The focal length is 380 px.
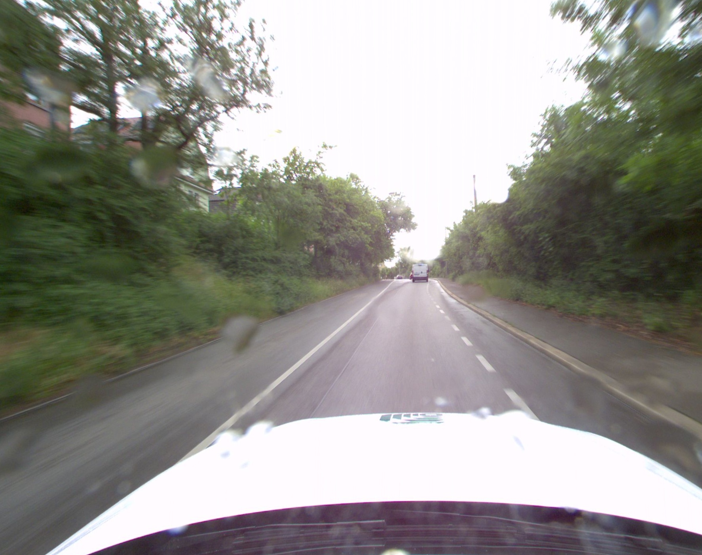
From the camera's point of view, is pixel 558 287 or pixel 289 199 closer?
pixel 558 287

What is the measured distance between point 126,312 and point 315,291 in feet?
53.4

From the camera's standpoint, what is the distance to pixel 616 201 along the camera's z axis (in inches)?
304

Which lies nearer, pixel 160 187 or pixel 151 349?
pixel 151 349

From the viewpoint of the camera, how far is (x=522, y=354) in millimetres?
6527

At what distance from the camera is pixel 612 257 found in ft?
26.7

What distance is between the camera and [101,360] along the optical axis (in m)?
7.45

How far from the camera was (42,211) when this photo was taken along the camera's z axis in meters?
9.37

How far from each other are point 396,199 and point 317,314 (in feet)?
180

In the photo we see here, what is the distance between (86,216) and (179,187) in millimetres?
3763

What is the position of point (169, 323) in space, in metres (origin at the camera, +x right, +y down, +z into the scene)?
(-4.23, 1.07, 9.96)

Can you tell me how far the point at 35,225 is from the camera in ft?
28.1

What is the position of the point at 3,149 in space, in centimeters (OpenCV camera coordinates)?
(-531, -198, 681)

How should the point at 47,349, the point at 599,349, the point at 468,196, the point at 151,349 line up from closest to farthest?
1. the point at 599,349
2. the point at 47,349
3. the point at 151,349
4. the point at 468,196

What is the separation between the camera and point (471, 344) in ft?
24.8

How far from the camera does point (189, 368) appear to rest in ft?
24.9

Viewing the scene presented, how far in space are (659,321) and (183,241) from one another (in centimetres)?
1162

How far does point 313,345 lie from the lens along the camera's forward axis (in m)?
8.56

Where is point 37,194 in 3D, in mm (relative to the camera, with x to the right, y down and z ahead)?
(-6606, -1771, 9310)

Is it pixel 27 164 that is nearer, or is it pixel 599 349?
pixel 599 349

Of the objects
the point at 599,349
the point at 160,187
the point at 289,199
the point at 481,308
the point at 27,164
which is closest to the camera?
the point at 599,349

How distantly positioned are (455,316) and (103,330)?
901 centimetres

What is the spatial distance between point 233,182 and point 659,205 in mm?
17179
